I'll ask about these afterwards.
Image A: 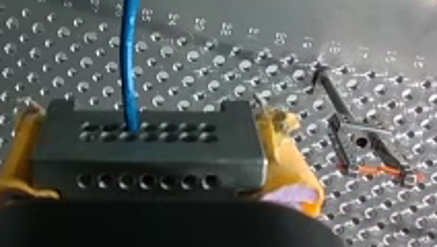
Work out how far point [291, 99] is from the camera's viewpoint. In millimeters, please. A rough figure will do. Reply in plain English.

The z-distance from the camera to point [291, 99] is 504 mm.

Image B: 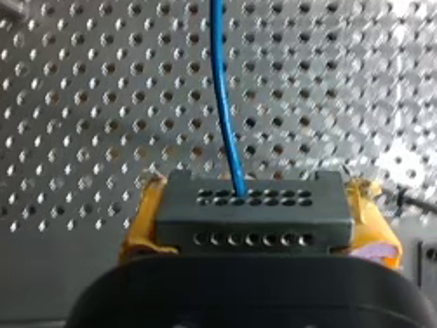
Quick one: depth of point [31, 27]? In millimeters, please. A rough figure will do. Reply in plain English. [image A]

Point [31, 27] has a depth from the camera of 481 mm.

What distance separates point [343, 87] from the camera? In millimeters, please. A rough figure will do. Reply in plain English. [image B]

The distance from the camera to point [343, 87] is 394 mm.

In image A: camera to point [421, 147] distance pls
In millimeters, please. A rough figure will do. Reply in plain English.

Point [421, 147] appears at a camera distance of 515 mm.

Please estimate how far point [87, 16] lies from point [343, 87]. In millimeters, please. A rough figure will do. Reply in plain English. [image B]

The distance of point [87, 16] from point [343, 87] is about 196 mm.

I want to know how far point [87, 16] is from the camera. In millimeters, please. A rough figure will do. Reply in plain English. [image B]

Point [87, 16] appears at a camera distance of 392 mm.

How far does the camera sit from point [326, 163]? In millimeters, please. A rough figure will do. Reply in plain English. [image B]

The range from the camera to point [326, 163] is 399 mm.

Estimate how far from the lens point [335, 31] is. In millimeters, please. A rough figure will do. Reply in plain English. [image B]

Point [335, 31] appears at a camera distance of 387 mm.

